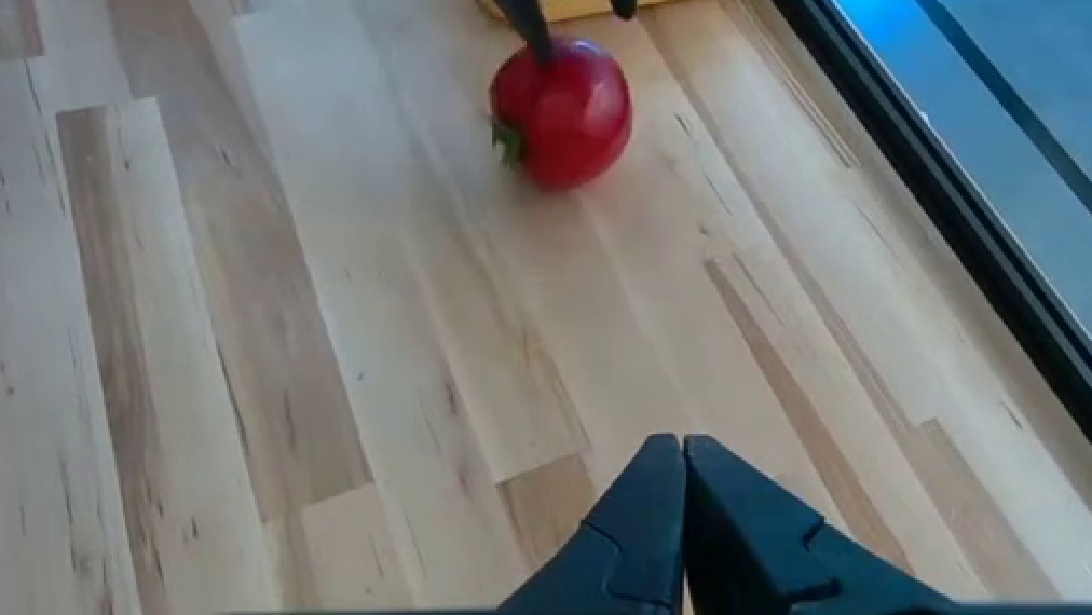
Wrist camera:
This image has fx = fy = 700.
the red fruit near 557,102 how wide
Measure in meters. 0.064
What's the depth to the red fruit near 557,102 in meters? 0.310
